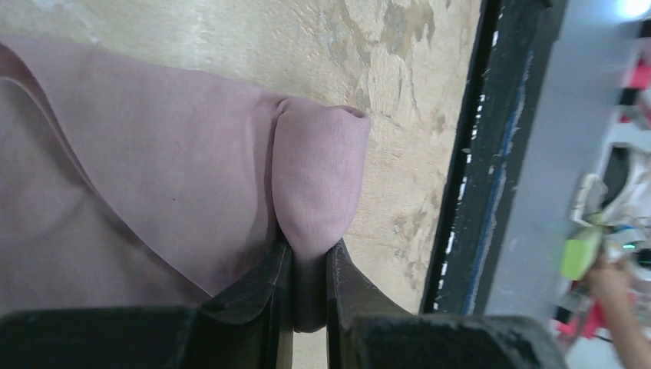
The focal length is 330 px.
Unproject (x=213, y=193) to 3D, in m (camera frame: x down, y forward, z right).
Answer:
(0.003, 0.120, -0.042)

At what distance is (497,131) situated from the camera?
27.9 cm

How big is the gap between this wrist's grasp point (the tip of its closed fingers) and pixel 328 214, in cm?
3.1

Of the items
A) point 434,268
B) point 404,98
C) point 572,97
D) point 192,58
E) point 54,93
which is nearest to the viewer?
point 54,93

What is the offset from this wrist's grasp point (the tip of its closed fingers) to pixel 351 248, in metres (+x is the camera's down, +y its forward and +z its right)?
(0.012, 0.043, 0.020)

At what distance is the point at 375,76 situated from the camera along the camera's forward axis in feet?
0.567

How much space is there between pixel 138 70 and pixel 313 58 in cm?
7.1

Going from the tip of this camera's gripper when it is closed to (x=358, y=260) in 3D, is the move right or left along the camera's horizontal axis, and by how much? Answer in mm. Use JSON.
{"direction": "right", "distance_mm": 25}

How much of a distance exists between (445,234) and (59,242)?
0.247 metres

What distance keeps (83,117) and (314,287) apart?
91mm

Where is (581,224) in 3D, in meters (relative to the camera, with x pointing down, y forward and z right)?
(0.069, 0.581, 0.447)

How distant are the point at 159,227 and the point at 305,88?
0.081m

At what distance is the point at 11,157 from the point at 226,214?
61 millimetres

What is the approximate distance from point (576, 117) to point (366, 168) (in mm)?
394

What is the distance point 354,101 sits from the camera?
0.546 feet

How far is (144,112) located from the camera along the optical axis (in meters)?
0.103

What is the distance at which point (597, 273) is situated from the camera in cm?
72.9

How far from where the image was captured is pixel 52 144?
92 millimetres

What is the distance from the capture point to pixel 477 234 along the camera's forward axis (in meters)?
0.298

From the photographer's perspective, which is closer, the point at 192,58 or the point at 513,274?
the point at 192,58

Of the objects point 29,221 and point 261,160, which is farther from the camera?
point 261,160

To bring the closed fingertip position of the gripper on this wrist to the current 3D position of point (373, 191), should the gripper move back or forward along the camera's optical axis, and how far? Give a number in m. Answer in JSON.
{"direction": "forward", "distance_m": 0.045}

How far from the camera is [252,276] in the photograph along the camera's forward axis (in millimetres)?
94

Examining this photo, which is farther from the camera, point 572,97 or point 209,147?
point 572,97

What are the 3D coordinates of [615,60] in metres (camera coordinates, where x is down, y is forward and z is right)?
(-0.191, 0.499, 0.435)

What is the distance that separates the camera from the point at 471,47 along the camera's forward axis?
230mm

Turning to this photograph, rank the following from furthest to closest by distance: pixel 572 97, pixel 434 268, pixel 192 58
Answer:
pixel 572 97 → pixel 434 268 → pixel 192 58
